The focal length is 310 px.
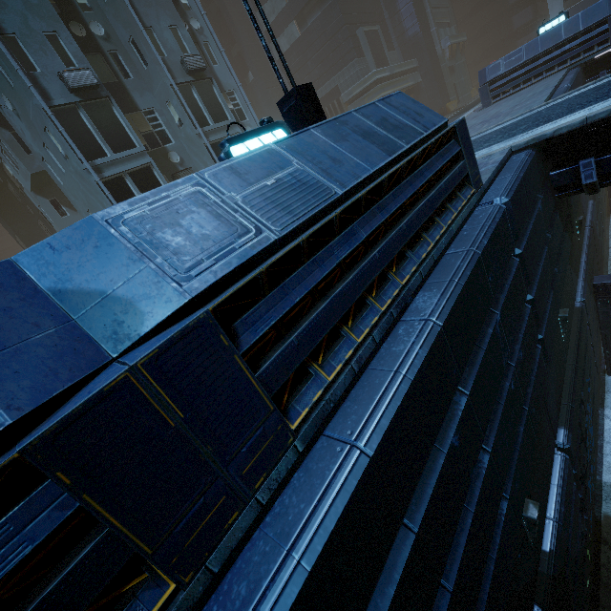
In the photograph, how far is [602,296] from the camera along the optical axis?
12219 millimetres

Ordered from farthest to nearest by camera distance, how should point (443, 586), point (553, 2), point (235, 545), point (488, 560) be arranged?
point (553, 2) > point (488, 560) > point (443, 586) > point (235, 545)

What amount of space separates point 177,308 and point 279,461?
1.26 meters

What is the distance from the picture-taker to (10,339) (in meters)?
1.59

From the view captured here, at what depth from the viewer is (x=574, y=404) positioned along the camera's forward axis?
771 cm

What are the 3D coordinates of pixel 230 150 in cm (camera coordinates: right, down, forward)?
(-96, -199, 393)

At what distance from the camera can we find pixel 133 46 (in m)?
15.5

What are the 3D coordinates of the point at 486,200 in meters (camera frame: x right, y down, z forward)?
(3.06, -1.79, 5.17)

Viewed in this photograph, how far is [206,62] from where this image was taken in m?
18.8

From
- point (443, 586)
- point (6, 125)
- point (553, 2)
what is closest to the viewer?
point (443, 586)

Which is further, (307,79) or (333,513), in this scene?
(307,79)

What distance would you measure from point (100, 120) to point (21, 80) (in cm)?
262

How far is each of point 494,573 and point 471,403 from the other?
2005 mm

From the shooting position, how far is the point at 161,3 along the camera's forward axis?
15.6m

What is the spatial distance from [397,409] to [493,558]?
281 cm

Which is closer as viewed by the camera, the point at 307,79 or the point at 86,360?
the point at 86,360

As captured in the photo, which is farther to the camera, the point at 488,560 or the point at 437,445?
the point at 488,560

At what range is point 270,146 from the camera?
3049 millimetres

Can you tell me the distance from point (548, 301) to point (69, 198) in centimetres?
2065

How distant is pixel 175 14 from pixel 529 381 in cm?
2246

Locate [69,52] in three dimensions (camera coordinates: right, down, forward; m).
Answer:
(-9.98, -10.67, 12.91)

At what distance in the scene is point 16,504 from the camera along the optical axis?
133 cm

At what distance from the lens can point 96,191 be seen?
13273 millimetres
